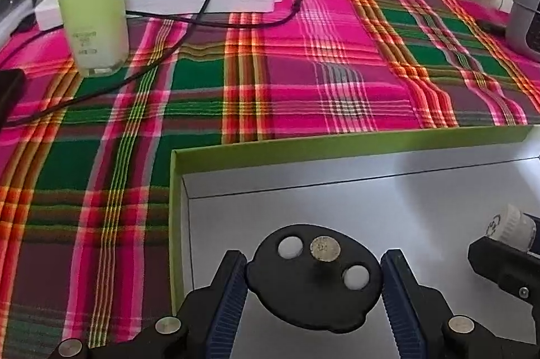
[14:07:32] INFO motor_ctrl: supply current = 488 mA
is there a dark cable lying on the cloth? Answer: yes, there is
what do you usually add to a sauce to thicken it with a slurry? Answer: cornstarch mixed with cold water
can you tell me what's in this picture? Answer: a black robot gripper is over a shallow white box with a green rim, on a bright plaid cloth with a cup and some cables nearby.
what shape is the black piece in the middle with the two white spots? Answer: roughly oval
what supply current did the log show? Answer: 488 mA
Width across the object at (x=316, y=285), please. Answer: 42 mm.
